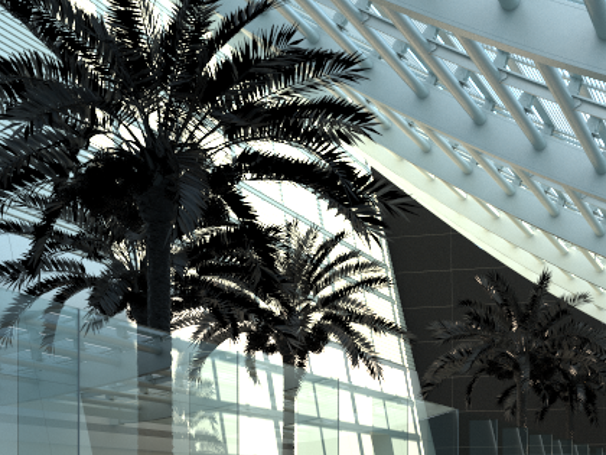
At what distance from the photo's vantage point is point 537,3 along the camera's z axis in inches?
466

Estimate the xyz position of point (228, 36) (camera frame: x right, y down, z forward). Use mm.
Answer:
(-758, -1978, 14179)

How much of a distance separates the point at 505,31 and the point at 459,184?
42.0ft

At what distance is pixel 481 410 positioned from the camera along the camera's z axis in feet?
139

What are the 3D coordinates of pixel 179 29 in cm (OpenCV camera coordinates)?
(-122, -195, 1358)

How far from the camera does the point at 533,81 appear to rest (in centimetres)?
1496

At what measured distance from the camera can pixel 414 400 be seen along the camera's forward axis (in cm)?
1776

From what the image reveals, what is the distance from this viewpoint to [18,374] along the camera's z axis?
29.1ft

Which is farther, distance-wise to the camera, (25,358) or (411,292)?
(411,292)

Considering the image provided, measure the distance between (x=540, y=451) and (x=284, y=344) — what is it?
20.1 feet

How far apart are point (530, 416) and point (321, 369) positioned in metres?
10.7

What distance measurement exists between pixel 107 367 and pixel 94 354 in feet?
0.68

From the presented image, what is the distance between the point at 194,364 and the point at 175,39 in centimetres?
352

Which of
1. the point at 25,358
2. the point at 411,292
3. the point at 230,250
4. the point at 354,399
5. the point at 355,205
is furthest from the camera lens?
the point at 411,292

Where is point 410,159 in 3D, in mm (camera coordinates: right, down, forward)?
(2113, -1296, 25081)

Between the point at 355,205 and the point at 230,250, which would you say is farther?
the point at 230,250

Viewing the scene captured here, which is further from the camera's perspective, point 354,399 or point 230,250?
point 230,250

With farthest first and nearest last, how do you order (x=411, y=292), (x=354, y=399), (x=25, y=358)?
(x=411, y=292)
(x=354, y=399)
(x=25, y=358)

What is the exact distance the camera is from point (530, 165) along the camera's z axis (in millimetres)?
17868

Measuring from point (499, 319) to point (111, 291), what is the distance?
1366 cm

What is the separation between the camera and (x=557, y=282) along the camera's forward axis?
3577 centimetres

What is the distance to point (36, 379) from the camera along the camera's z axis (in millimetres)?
9068

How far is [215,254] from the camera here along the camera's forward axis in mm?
19296
